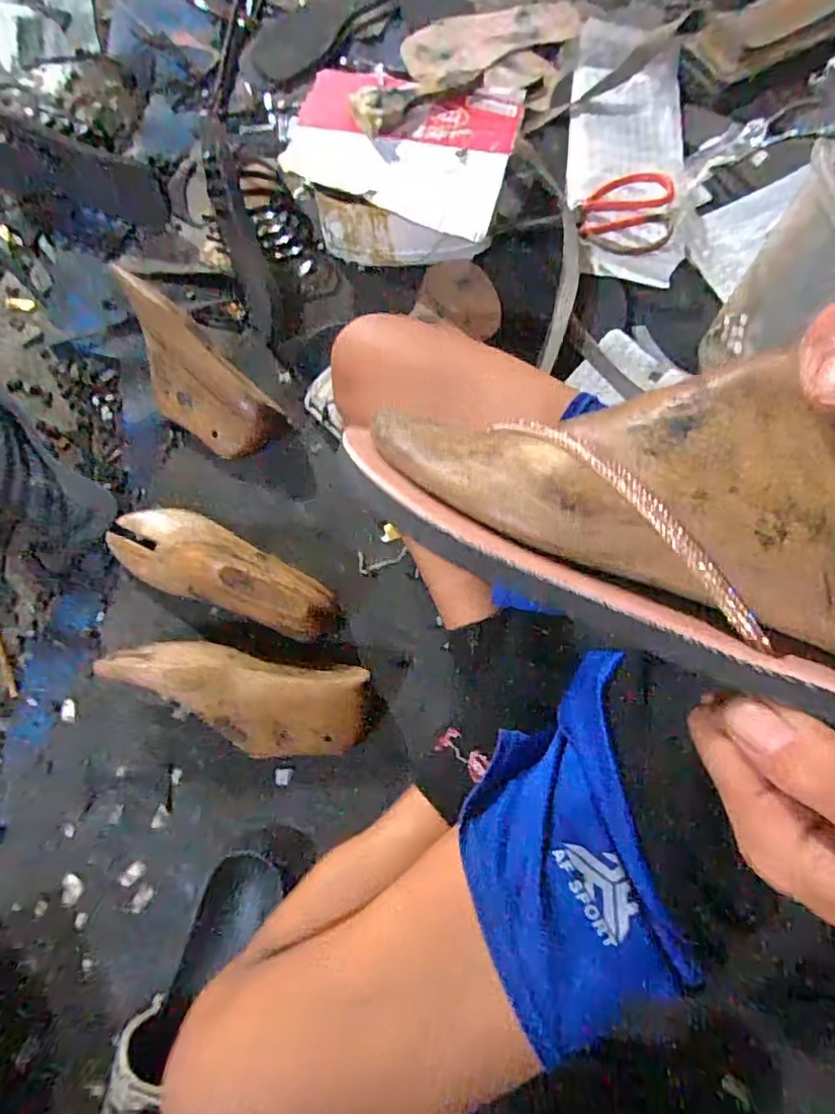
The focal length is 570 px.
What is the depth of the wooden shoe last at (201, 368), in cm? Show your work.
Edges: (111, 266), (277, 431)
Actual size ≈ 23.9 cm
Size in pixels = √((277 - 111)² + (431 - 266)²) = 234 px
Depth = focal length · actual size / size in pixels = 570 · 23.9 / 234 = 58.2 cm
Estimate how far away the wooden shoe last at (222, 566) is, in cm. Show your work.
Edges: (108, 531), (338, 612)
Actual size ≈ 22.6 cm
Size in pixels = √((338 - 108)² + (612 - 531)²) = 244 px
Depth = focal length · actual size / size in pixels = 570 · 22.6 / 244 = 52.8 cm
